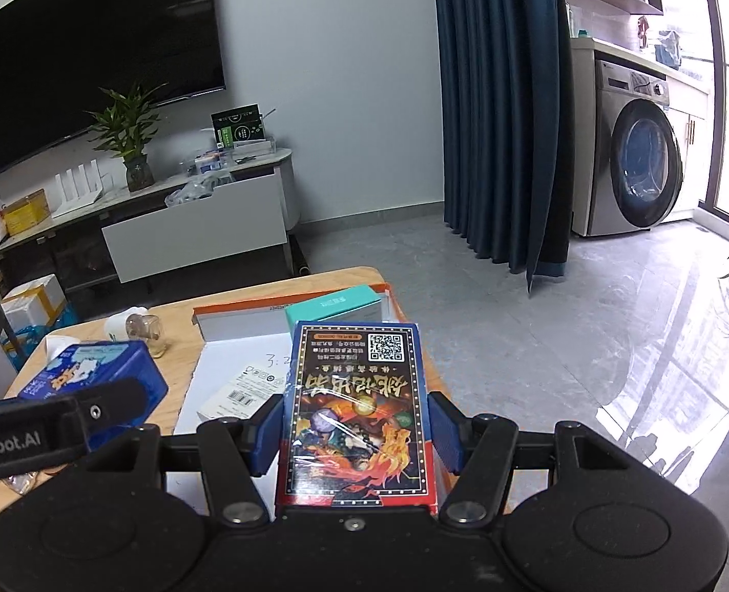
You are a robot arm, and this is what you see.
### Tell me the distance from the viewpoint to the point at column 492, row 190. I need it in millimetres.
approx. 1316 mm

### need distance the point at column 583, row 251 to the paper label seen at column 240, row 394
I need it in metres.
approx. 1.591 m

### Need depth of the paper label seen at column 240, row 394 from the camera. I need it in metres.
approx. 0.323 m

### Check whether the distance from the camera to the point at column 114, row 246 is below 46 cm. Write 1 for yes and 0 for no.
0

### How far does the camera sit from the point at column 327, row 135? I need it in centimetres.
approx. 154.1 cm

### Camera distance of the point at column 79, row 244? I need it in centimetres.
approx. 114.8 cm

